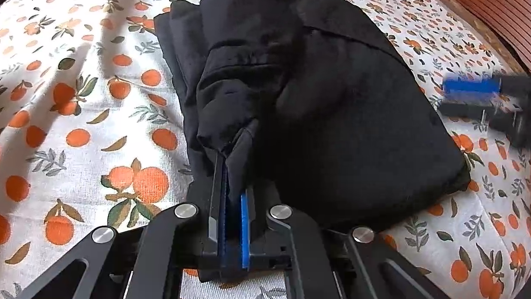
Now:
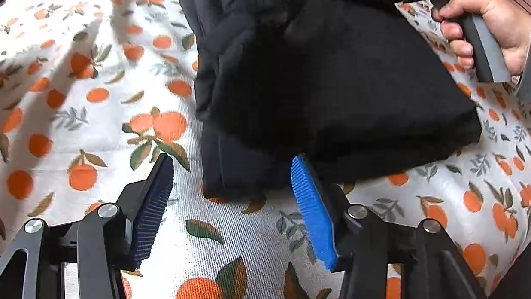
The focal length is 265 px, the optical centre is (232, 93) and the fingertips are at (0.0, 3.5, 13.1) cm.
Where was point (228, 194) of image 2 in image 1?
[206, 269]
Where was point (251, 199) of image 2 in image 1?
[230, 273]
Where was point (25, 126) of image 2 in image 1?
[2, 167]
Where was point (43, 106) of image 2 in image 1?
[21, 145]
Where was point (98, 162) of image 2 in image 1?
[75, 215]
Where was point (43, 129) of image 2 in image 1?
[21, 171]
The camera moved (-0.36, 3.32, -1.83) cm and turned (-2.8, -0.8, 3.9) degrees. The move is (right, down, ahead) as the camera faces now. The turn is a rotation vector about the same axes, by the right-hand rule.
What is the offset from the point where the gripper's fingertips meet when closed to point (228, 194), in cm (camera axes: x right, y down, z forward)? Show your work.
In image 1: (206, 269)
Lens distortion: too large to triangulate
Estimated depth ≈ 14.4 cm
Right of the camera ≈ -0.3 cm
Down from the camera ≈ 5.8 cm
From the fingertips = (right, down, depth) - fingertips = (-0.3, 5.8, 14.4) - (0.0, 3.5, 13.1) = (-0.3, 2.3, 1.3) cm
Between the fingers? no
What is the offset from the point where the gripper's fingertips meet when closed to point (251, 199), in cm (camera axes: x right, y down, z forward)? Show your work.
In image 1: (230, 273)
Lens distortion: too large to triangulate
Estimated depth ≈ 14.7 cm
Right of the camera ≈ 1.1 cm
Down from the camera ≈ 6.3 cm
From the fingertips = (right, down, depth) - fingertips = (1.1, 6.3, 14.7) - (0.0, 3.5, 13.1) = (1.1, 2.8, 1.6) cm
Between the fingers? no
